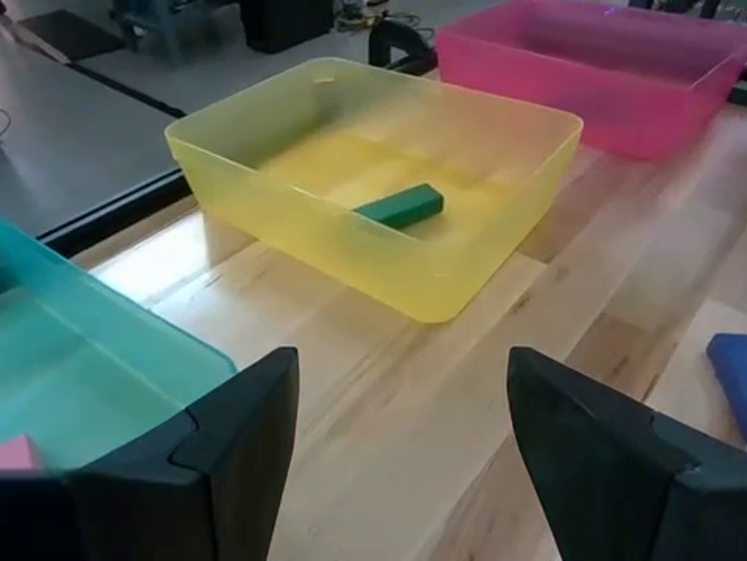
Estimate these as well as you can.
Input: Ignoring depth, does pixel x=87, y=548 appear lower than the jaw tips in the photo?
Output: yes
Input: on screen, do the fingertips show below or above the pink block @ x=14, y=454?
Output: above
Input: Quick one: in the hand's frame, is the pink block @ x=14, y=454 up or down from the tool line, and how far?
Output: 0.099 meters down
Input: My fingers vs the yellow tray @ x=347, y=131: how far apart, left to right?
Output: 0.026 meters to the left
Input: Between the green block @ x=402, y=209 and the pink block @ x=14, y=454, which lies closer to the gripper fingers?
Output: the pink block
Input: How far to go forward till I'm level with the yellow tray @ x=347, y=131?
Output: 0.411 meters
